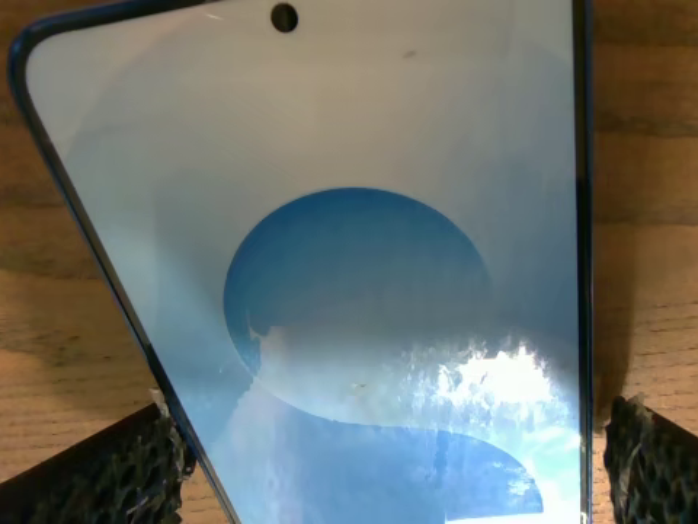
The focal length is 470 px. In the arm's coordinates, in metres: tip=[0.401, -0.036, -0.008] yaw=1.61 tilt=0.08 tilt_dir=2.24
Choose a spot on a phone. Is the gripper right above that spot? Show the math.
Phone: at (371, 219)
Going straight down, the gripper lands at: (400, 429)
Offset right in the image ≈ -0.005 m
Offset up in the image ≈ 0.045 m
Image right, in the arm's axes = (cos(yaw), sin(yaw)) = (cos(1.61), sin(1.61)) = (-0.039, 0.999)
Image up, in the arm's axes = (-sin(yaw), cos(yaw)) = (-0.999, -0.039)
Move = offset right * image right + offset up * image up = -0.005 * (-0.039, 0.999) + 0.045 * (-0.999, -0.039) = (-0.045, -0.007) m
Target = tip + move = (0.401, -0.036) + (-0.045, -0.007) = (0.356, -0.043) m
Length of the move = sqrt((-0.045)^2 + (-0.007)^2) = 0.046 m
Lined up (within 0.02 m)? 0.046 >= 0.02, so no
